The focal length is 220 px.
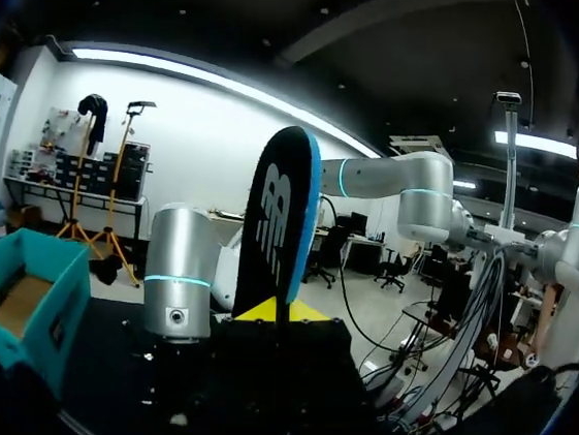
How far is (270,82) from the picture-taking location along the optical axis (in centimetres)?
268.6

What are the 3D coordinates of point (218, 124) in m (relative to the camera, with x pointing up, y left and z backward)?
(1.320, 1.000, -2.764)

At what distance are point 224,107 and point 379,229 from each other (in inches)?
161.82

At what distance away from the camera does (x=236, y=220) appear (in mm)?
2651

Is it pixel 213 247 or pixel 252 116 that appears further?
pixel 252 116

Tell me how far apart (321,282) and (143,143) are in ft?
10.739

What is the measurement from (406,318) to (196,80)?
14.508ft

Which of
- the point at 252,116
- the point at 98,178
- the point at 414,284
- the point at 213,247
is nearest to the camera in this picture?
the point at 213,247

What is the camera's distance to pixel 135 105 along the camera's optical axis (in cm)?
155.8

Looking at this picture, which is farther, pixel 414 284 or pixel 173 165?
pixel 414 284

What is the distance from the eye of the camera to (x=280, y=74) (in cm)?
273.8

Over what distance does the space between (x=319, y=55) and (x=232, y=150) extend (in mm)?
1921

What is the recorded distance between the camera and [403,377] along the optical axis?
123.1cm

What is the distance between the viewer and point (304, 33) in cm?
176.4

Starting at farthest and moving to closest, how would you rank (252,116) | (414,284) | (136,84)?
(414,284), (252,116), (136,84)

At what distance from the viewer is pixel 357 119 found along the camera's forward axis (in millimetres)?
3637

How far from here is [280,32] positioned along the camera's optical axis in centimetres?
207.0

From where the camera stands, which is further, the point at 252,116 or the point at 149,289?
the point at 252,116

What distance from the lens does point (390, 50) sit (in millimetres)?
1857

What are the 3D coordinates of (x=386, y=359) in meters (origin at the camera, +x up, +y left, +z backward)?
(-1.274, -0.888, -1.515)

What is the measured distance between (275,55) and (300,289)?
126.67 inches

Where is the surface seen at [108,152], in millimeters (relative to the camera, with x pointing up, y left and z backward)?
(789, 2160, -1849)

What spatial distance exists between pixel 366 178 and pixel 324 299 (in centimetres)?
254.1
